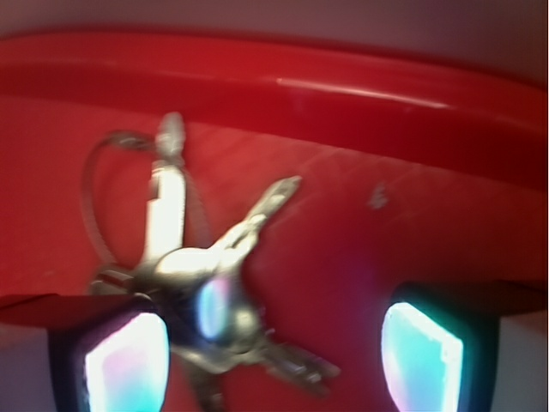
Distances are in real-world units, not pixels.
How far is pixel (314, 339) away from pixel (292, 162)?
54 mm.
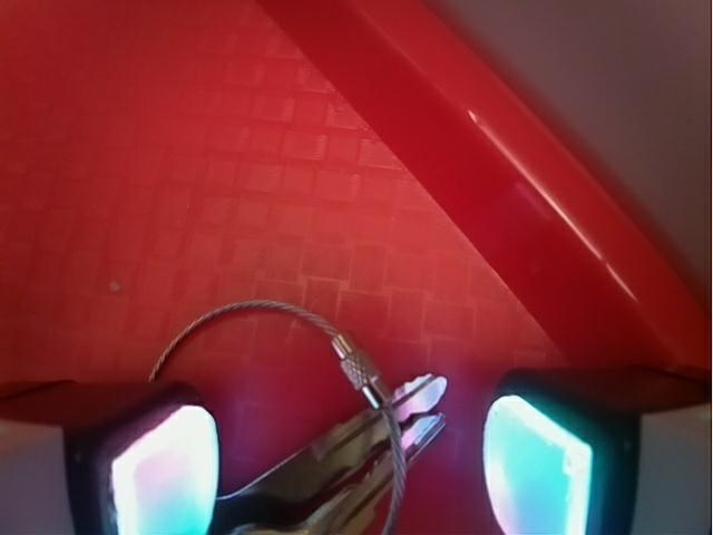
How far is pixel (82, 315) away from the key heads @ (423, 394)?
77 mm.
